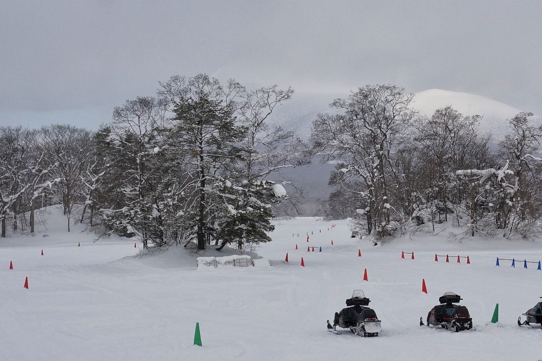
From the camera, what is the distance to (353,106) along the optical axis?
50125mm

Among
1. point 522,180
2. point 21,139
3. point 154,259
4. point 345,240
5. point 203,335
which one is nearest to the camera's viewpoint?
point 203,335

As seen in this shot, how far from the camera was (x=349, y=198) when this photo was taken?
67.0 metres

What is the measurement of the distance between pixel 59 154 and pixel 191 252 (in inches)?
1834

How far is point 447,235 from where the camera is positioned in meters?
49.5

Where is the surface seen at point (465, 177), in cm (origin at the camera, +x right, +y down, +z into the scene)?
(1665, -19, 4965)

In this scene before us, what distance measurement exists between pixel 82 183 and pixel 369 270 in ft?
166

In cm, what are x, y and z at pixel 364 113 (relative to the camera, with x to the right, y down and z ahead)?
(785, -566, 4959)

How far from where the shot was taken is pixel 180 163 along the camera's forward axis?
37.6 metres

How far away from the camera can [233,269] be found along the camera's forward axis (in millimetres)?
32563

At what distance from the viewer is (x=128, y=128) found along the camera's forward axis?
4817 centimetres

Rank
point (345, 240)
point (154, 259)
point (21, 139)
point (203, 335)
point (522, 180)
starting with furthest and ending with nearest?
1. point (21, 139)
2. point (345, 240)
3. point (522, 180)
4. point (154, 259)
5. point (203, 335)

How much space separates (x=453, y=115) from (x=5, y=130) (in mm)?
57423

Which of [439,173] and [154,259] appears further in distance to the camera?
[439,173]

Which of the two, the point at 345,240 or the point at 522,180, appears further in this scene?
the point at 345,240

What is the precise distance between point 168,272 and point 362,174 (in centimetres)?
2253

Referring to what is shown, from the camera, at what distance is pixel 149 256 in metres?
37.5

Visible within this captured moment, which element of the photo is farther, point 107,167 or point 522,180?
point 107,167

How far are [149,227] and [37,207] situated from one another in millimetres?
45217

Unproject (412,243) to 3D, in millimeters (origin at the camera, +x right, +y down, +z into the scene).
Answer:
(11745, 5203, 48815)

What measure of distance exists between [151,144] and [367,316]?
30671 millimetres

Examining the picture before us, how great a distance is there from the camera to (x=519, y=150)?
162 feet

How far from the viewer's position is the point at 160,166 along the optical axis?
37878 millimetres
